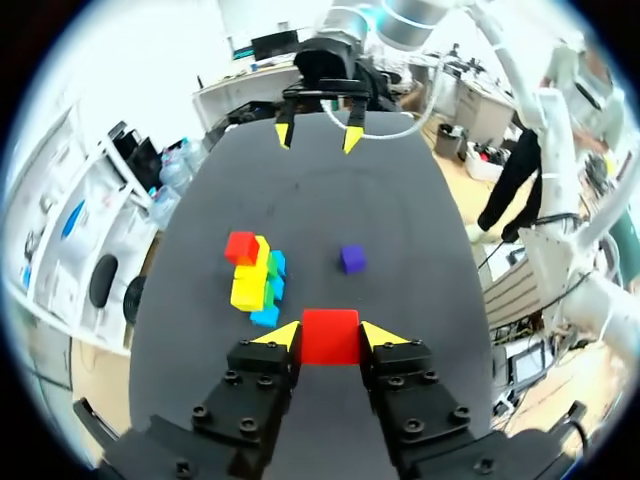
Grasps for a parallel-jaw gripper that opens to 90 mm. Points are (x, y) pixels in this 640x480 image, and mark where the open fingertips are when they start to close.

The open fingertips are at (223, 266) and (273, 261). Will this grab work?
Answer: Yes

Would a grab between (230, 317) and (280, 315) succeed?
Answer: No

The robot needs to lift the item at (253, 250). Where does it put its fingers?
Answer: [[226, 270], [268, 234]]

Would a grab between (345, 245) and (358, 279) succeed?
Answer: Yes

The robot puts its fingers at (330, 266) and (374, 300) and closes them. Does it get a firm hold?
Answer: No

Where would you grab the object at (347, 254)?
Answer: [[336, 265], [368, 257]]

